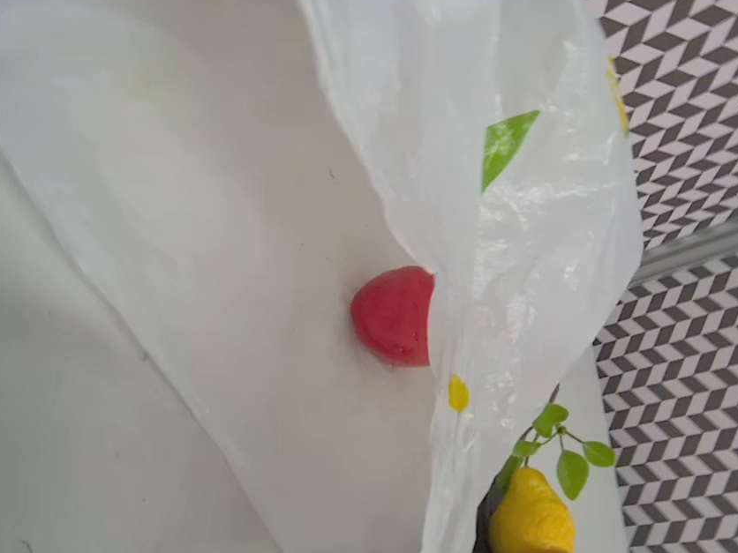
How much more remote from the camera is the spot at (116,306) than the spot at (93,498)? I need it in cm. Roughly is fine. approximately 3 cm
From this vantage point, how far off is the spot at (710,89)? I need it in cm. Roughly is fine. approximately 65 cm
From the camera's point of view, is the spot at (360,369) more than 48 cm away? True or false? false
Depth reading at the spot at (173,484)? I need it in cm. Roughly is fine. approximately 22 cm
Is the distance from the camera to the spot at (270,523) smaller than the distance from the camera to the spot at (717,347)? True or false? true
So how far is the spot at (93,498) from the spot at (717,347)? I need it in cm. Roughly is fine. approximately 82 cm
